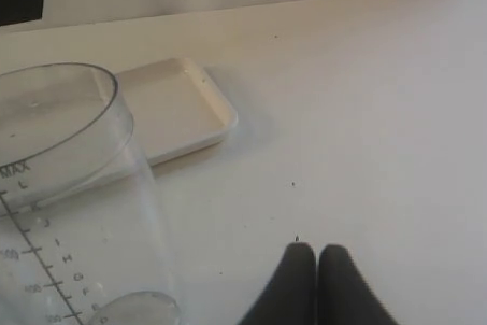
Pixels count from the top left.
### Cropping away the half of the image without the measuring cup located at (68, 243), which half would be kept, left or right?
left

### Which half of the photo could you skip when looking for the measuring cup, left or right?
right

